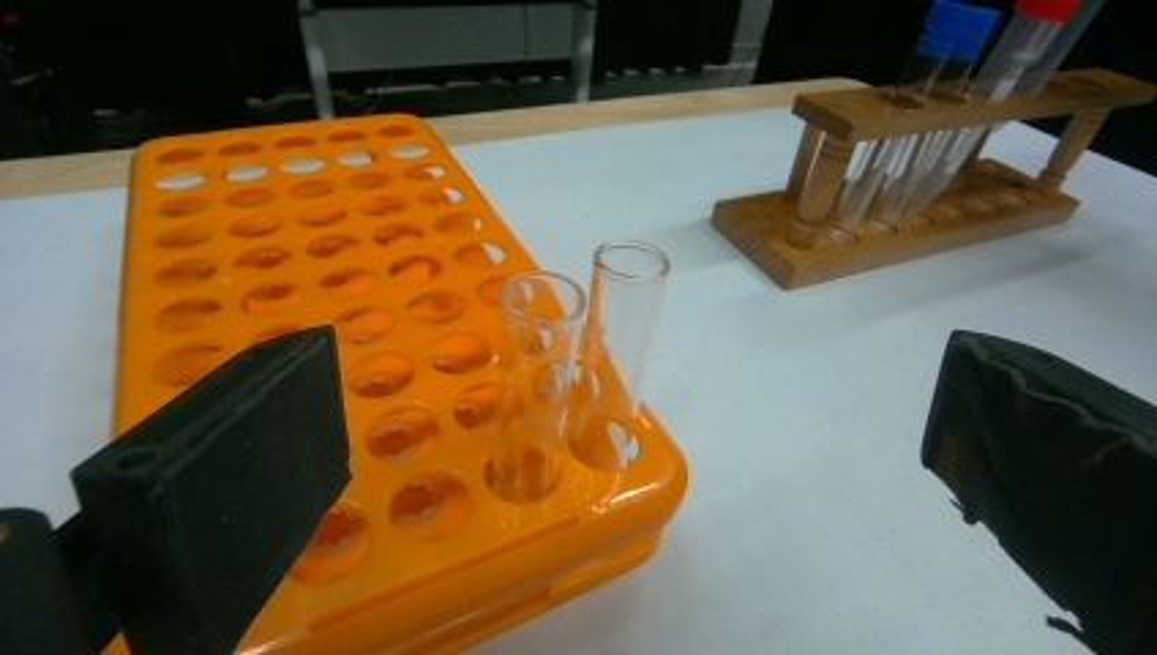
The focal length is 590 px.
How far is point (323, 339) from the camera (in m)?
0.082
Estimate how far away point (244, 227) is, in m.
0.215
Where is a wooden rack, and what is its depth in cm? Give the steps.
Position in the image: (997, 203)
Endpoints: (713, 213), (1102, 116)
Apparent size = sqrt((1102 - 713)^2 + (213 - 116)^2) = 401 px
True size: about 23.7 cm
Distance = focal length * true size / apparent size = 590 * 23.7 / 401 = 34.9 cm
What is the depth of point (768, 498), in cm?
20.0
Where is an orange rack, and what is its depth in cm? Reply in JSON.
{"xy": [312, 225], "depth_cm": 22.1}
